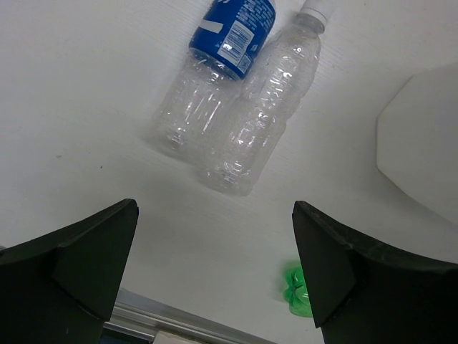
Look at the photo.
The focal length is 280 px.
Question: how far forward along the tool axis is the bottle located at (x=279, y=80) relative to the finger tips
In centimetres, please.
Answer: 15.5 centimeters

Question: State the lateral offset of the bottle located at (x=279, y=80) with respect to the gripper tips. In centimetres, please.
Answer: right 5.7 centimeters

